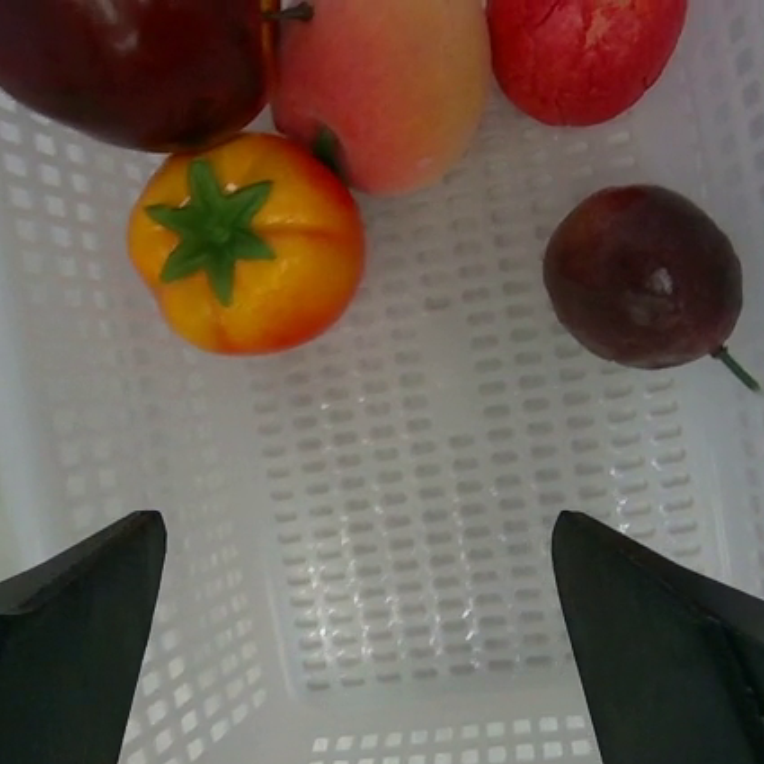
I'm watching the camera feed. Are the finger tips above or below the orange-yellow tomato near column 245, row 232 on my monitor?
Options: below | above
below
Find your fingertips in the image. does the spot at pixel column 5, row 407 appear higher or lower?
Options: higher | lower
higher
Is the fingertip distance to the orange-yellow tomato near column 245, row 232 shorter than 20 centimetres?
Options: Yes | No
Yes
